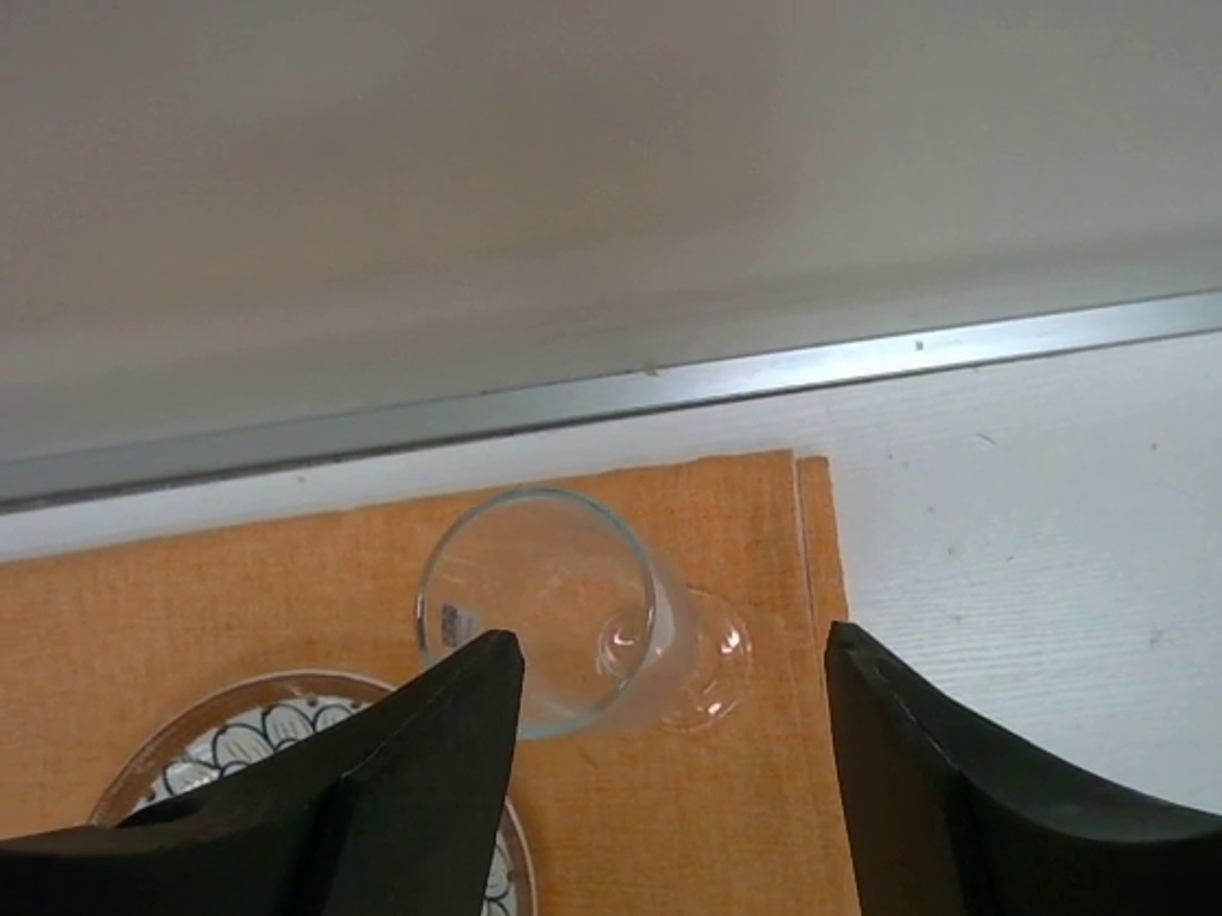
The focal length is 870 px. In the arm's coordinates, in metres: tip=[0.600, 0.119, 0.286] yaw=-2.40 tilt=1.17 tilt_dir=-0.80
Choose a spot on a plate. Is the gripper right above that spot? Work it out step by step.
Plate: at (252, 720)
Going straight down, the gripper lands at: (740, 730)
Gap right in the picture ≈ -0.213 m
Gap up in the picture ≈ 0.006 m
Picture right, in the arm's axes = (cos(yaw), sin(yaw)) = (cos(-2.40), sin(-2.40)) = (-0.737, -0.675)
Picture up, in the arm's axes = (-sin(yaw), cos(yaw)) = (0.675, -0.737)
Move = gap right · picture right + gap up · picture up = -0.213 · (-0.737, -0.675) + 0.006 · (0.675, -0.737) = (0.161, 0.139) m
Goal = tip + move = (0.600, 0.119) + (0.161, 0.139) = (0.761, 0.258) m
Distance to move = √(0.161² + 0.139²) = 0.213 m
Lined up (within 0.02 m)? 0.213 ≥ 0.02, so no
